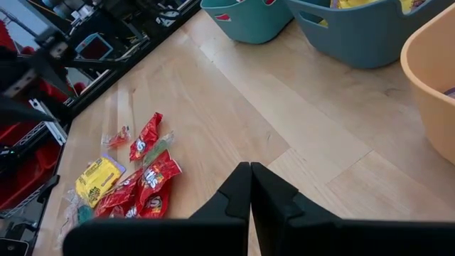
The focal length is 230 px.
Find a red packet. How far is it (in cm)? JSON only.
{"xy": [143, 144], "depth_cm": 36.4}
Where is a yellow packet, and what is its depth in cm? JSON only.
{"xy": [104, 171], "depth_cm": 37.2}
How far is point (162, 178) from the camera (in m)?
0.278
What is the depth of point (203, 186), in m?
0.259
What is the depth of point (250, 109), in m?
0.292
